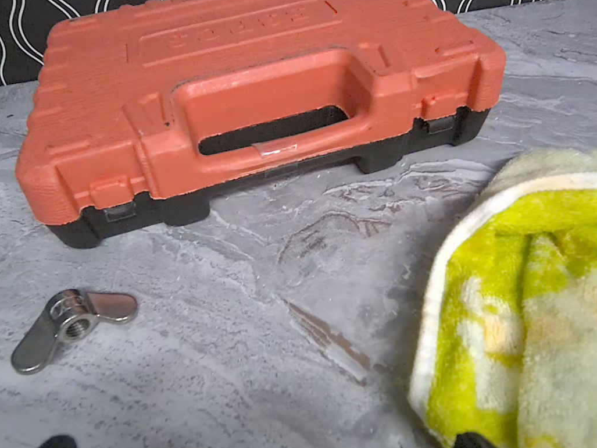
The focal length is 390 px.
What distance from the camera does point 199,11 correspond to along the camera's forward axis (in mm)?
287

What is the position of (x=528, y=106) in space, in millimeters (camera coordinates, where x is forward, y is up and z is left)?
(291, 77, -160)

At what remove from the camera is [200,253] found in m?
0.213

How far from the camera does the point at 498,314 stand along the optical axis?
17.9cm

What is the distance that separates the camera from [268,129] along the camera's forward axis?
9.11 inches

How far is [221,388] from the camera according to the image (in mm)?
164

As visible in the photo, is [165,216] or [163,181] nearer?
[163,181]

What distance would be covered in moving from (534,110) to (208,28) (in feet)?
0.756

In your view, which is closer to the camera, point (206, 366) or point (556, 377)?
point (556, 377)

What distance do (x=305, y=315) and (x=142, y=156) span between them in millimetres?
107

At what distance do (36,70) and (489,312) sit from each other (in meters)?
0.458

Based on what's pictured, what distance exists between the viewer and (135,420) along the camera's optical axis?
0.156 meters

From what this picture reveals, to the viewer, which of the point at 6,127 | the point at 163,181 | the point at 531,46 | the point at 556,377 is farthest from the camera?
the point at 531,46

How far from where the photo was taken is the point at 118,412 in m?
0.158

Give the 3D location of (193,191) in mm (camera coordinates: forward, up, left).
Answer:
(201, 16, 56)

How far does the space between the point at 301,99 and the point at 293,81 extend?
0.010 meters

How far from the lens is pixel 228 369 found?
0.555ft

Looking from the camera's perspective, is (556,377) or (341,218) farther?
(341,218)

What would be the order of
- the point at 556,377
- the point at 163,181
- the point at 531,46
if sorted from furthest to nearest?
the point at 531,46 > the point at 163,181 > the point at 556,377

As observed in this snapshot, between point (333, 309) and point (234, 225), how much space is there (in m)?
0.076

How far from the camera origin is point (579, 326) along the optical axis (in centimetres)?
16.1

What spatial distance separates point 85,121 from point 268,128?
0.099m

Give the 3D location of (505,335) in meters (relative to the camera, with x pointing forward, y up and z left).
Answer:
(0.171, -0.044, -0.087)
